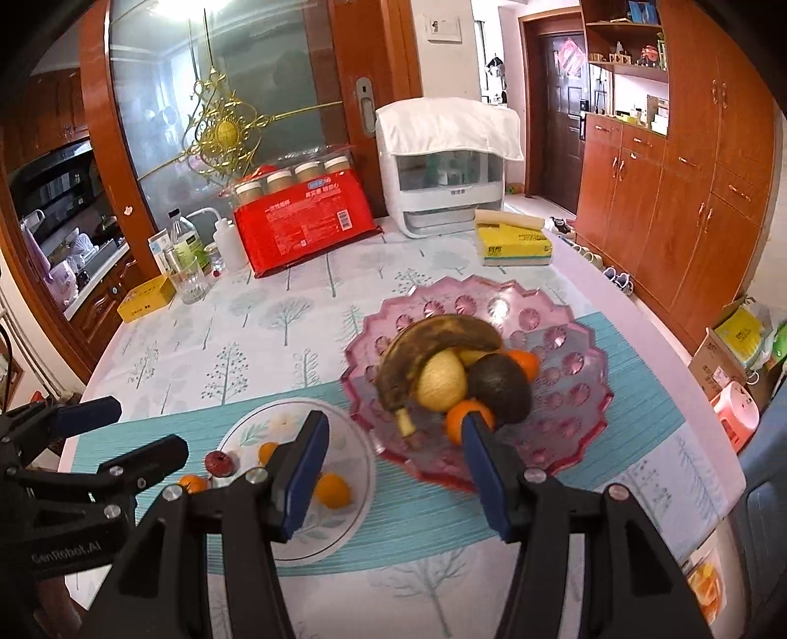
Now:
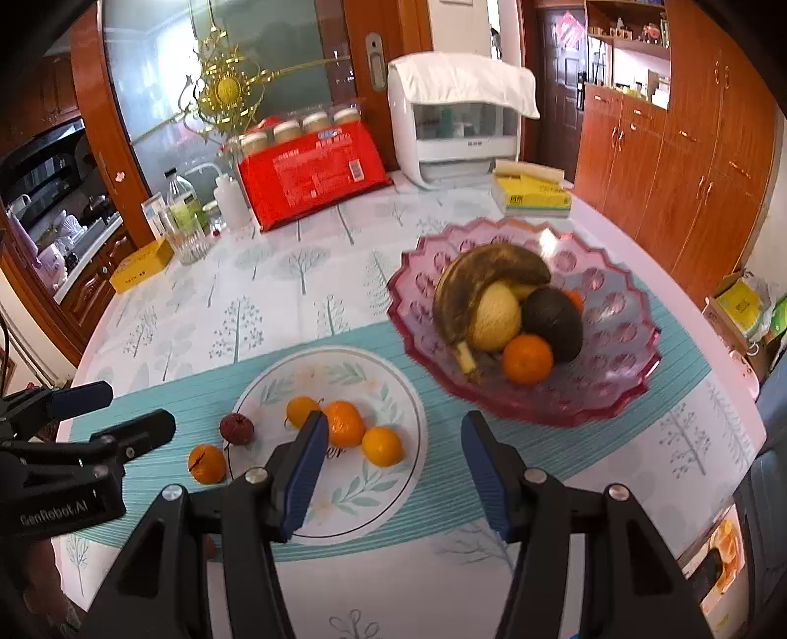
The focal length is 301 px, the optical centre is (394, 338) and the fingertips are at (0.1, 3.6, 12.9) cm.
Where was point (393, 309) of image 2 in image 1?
[346, 375]
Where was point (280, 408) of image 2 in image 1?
[255, 450]
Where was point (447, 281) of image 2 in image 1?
[389, 355]
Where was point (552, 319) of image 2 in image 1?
[494, 386]
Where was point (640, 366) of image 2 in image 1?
[582, 433]
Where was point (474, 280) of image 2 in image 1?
[414, 354]
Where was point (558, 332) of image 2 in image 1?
[500, 398]
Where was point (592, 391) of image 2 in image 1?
[529, 456]
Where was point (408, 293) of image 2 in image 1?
[364, 357]
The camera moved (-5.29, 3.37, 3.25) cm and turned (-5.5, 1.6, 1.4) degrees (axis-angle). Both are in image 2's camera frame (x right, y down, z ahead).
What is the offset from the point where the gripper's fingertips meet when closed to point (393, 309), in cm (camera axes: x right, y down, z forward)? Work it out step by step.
In image 1: (346, 375)
Lens distortion: small
With the camera's turn undone = (346, 375) rotated by (5.5, -1.6, -1.4) degrees = (338, 347)
Disparity in x = 338 - 393 = -55 px
Pixels from centre = 338 - 394 = -56 px
Depth = (focal length · move right - pixels from centre · move ahead) / disparity = (301 · (-5.29) - (-56) · 3.25) / (-55) = (-1592.29 - (-182)) / (-55) = -1410.29 / (-55) = 25.6 cm
Right of the camera = (x - centre x) · depth / focal length = (393 - 394) · 25.6 / 301 = -0.1 cm
Down from the camera = (y - centre y) · depth / focal length = (309 - 338) · 25.6 / 301 = -2.5 cm
Offset = (right, down, depth) - fingertips = (-0.1, -2.5, 25.6) - (0.1, 3.6, 12.9) = (-0.2, -6.1, 12.7) cm
Is that point where the fingertips would close? no
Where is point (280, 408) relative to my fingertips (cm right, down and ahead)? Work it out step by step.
In image 1: (255, 450)
Lens distortion: too large to triangulate
Estimated depth ≈ 28.4 cm
Right of the camera ≈ -11.6 cm
Down from the camera ≈ 7.1 cm
Offset = (right, down, depth) - fingertips = (-11.6, 7.1, 28.4) - (0.1, 3.6, 12.9) = (-11.7, 3.5, 15.5) cm
Is that point where the fingertips would close? no
